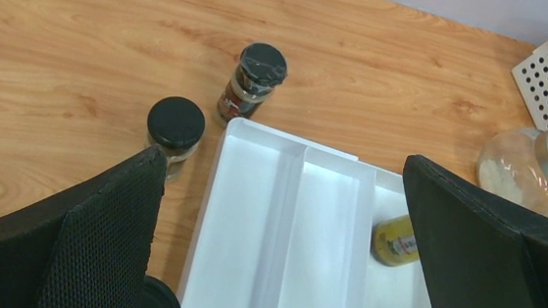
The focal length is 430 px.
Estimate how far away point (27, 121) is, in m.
0.363
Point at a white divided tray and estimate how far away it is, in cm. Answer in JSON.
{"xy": [285, 279], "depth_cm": 38.4}
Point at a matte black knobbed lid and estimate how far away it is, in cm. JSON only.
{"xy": [175, 123], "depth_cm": 30.2}
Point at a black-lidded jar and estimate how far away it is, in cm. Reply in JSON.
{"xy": [259, 74], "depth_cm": 34.3}
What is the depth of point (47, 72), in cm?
38.7
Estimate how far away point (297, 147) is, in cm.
41.7
